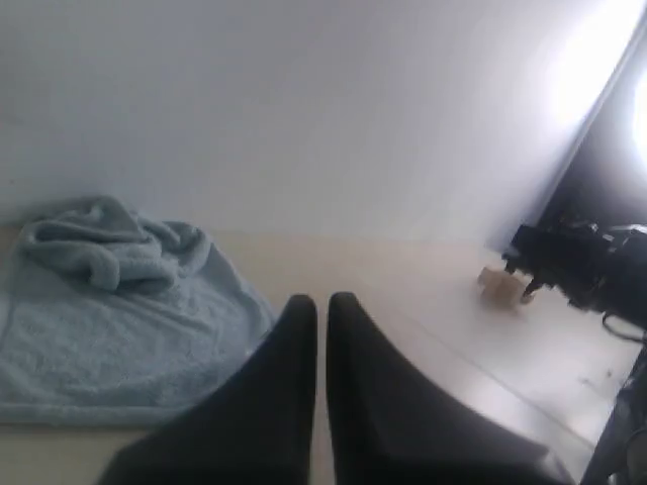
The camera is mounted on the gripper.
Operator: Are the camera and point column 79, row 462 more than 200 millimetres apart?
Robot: yes
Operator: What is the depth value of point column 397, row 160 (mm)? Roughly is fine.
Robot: 1210 millimetres
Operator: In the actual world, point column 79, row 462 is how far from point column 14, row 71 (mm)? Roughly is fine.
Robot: 453 millimetres
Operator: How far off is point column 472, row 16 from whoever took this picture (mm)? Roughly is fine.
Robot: 1121 millimetres
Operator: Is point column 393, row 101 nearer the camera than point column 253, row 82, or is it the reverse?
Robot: point column 253, row 82
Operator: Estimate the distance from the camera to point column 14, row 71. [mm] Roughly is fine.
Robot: 590 millimetres
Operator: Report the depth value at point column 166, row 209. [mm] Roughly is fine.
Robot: 835 millimetres
